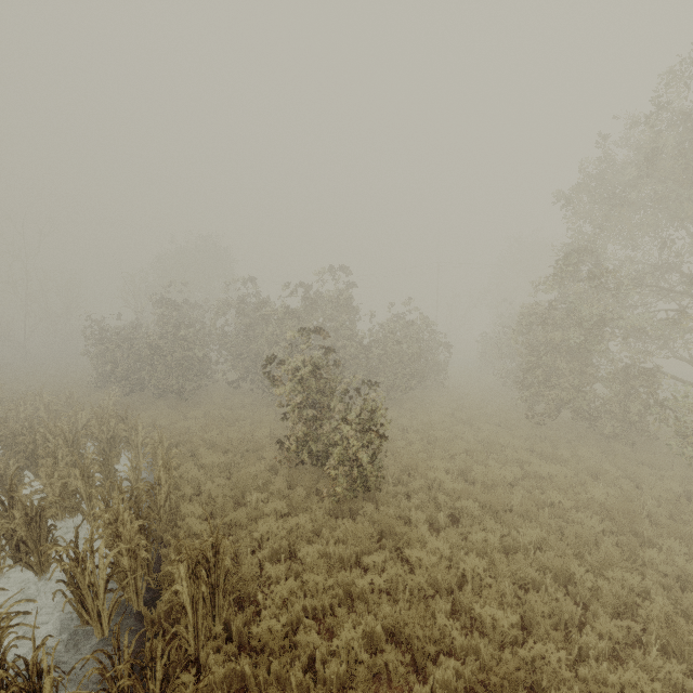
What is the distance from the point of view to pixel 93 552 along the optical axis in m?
5.33

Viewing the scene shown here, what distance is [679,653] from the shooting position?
4973 mm

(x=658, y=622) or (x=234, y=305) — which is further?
(x=234, y=305)

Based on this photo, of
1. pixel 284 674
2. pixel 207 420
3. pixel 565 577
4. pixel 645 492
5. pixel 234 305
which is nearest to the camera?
pixel 284 674

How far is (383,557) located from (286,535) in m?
2.18

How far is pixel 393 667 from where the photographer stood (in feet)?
15.4

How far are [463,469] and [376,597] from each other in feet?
19.5

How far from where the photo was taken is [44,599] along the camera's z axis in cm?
639

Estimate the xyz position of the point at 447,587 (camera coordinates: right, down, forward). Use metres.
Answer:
(1.82, 4.34, 6.24)

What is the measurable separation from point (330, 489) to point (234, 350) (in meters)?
13.7

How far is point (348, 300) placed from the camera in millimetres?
18812

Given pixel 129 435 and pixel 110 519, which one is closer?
pixel 110 519

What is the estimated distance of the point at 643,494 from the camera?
29.7ft

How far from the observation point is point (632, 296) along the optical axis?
11.2m

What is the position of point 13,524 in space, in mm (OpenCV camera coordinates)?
(-6276, 3357, 6531)

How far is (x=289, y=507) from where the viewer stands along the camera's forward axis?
8.36m

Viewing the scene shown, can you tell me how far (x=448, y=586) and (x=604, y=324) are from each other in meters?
10.4

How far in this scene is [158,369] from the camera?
744 inches

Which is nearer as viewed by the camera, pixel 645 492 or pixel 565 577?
pixel 565 577

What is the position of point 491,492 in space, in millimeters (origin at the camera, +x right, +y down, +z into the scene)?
(3650, 3678, 8750)

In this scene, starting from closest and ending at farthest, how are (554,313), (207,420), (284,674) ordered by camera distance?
(284,674) → (554,313) → (207,420)

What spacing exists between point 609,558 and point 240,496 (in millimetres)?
8321
